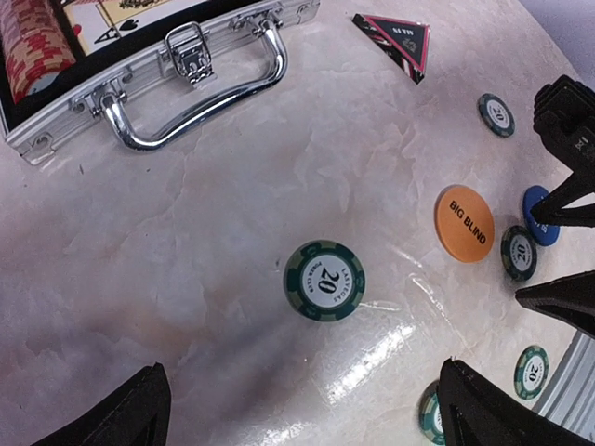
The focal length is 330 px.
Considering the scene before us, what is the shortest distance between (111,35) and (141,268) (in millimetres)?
127

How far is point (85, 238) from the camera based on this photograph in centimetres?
13.8

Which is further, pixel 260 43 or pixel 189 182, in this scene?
pixel 260 43

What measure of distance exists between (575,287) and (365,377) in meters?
0.121

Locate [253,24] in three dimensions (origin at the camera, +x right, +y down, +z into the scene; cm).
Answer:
(-2.5, -11.0, 15.7)

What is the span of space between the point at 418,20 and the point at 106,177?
0.266 m

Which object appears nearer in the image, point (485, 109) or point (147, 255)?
point (147, 255)

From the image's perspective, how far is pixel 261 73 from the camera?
0.180 meters

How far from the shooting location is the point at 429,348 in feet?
0.540

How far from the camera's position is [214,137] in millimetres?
165

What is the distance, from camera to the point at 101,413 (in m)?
0.062

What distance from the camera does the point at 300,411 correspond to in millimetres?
142

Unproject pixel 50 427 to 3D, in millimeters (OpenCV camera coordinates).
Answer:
(-125, 103, 109)

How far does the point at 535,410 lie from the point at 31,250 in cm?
34.0

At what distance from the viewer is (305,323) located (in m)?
0.154

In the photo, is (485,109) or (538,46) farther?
(538,46)

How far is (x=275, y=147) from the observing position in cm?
17.2
